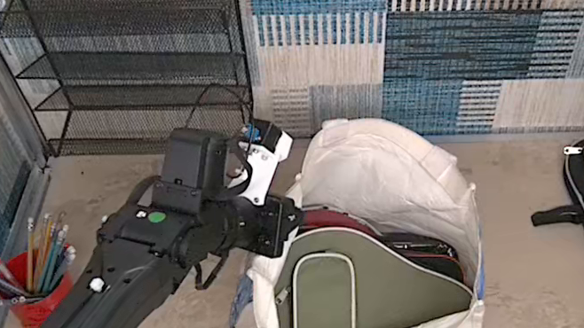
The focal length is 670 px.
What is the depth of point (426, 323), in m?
0.789
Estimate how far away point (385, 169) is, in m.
0.910
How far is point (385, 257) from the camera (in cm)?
87.5
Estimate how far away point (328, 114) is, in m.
1.228
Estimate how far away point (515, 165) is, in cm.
120.2
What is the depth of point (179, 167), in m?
0.646
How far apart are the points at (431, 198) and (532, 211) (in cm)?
35.7
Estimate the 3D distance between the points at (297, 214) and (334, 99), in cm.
44.2
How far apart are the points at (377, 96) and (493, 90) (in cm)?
20.6
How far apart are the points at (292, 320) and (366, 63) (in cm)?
50.3
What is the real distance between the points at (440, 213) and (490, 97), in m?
0.443
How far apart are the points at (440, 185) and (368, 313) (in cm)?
19.0
